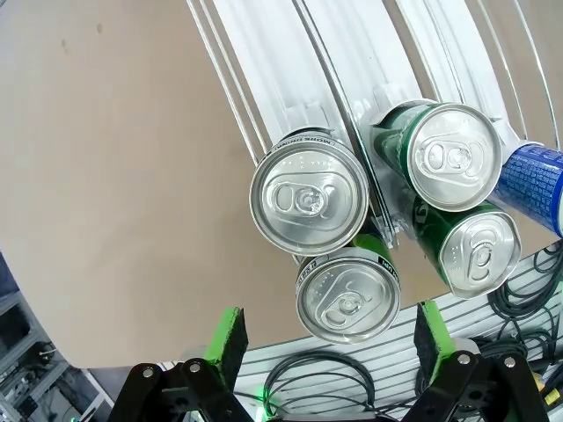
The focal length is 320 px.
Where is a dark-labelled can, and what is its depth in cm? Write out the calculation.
Position in the image: (348, 289)
Edges: (299, 318), (395, 271)
Size in pixels = √((395 - 299)² + (318 - 271)²) = 107 px
Actual size ≈ 5.5 cm
Depth = focal length × actual size / size in pixels = 320 × 5.5 / 107 = 16.4 cm
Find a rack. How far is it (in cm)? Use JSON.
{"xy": [327, 63], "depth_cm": 24.8}
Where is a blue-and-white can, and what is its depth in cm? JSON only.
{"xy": [530, 182], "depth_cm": 15.7}
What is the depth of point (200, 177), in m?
0.300
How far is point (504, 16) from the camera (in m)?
0.211
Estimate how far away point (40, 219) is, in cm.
34.7
